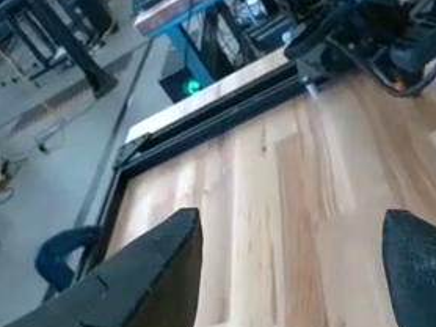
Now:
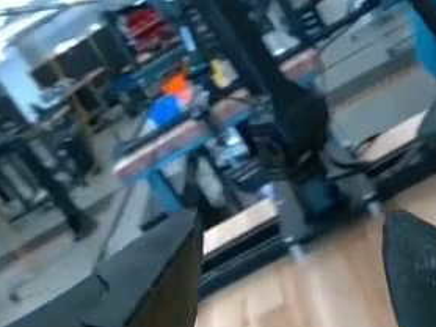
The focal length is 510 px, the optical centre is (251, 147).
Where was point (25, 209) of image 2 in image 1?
[46, 67]
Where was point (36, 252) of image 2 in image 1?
[60, 106]
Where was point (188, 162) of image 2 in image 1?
[207, 20]
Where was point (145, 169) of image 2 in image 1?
[164, 23]
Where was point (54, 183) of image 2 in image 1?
[72, 40]
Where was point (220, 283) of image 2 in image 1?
[242, 117]
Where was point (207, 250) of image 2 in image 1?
[229, 91]
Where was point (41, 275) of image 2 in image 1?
[66, 130]
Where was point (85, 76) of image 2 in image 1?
out of view
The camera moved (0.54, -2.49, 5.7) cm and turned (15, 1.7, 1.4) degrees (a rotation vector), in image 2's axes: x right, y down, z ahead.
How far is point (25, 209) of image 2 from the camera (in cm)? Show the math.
In image 1: (46, 67)
Lens distortion: small
Corrected for the turn = (46, 67) rotated by (-15, -1.7, -1.4) degrees = (29, 206)
Disparity in x = 29 - 25 = 4 px, too small to triangulate
Estimated depth ≈ 564.7 cm
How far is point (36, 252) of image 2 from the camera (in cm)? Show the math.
In image 1: (60, 106)
Lens distortion: small
Corrected for the turn = (60, 106) rotated by (-15, -1.7, -1.4) degrees = (40, 246)
Disparity in y = 246 - 252 = -6 px, too small to triangulate
Estimated depth ≈ 461.9 cm
